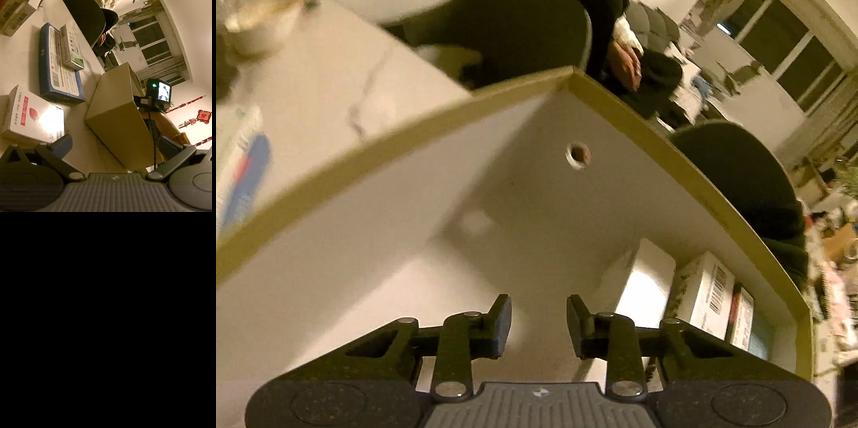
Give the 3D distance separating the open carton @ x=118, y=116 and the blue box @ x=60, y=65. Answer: ~0.149 metres
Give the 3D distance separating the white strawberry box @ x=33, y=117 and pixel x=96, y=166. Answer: ~0.175 metres
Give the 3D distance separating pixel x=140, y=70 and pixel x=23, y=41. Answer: ~4.845 metres
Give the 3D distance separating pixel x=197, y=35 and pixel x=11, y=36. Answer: ~3.620 metres
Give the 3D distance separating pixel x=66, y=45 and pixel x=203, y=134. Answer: ~2.901 metres
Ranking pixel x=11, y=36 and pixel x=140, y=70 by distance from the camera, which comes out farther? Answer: The more distant is pixel x=140, y=70.
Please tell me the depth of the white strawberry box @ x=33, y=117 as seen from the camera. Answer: Estimated at 0.139 metres.
